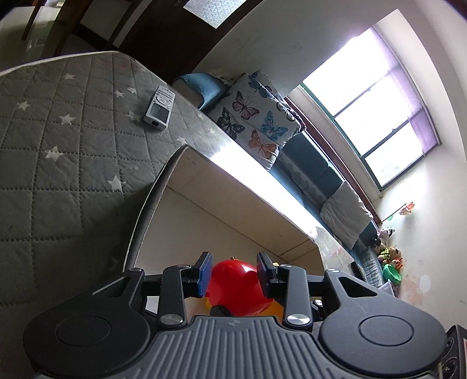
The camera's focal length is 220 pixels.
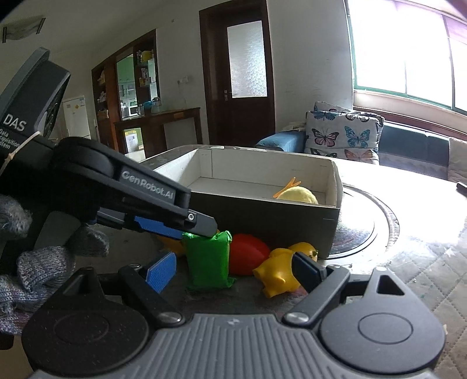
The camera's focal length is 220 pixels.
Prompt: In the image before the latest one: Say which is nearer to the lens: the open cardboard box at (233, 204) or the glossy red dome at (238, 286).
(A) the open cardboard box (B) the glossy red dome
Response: B

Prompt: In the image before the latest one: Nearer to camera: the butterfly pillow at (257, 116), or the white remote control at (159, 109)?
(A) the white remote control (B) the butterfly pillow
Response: A

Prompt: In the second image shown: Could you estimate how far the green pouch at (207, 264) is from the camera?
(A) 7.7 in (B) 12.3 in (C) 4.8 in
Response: A

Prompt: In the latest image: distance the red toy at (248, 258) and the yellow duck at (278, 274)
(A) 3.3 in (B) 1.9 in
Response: B

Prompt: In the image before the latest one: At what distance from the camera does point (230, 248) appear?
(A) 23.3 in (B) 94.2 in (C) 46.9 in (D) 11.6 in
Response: D

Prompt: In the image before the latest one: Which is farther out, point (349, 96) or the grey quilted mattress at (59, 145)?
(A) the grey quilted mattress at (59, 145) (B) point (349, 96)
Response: B

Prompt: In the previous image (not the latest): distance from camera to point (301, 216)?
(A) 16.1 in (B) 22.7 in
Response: B

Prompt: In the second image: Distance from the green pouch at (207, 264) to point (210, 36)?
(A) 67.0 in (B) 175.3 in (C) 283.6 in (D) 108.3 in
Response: D

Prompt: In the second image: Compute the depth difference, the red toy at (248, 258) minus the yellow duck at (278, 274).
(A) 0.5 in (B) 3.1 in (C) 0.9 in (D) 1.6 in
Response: D

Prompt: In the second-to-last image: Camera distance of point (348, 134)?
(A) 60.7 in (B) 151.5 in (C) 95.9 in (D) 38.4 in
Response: C

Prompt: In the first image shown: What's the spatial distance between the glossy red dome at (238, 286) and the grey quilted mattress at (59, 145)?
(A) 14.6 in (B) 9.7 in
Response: B

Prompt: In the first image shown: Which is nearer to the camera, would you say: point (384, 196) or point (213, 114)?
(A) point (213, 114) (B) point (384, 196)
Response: A

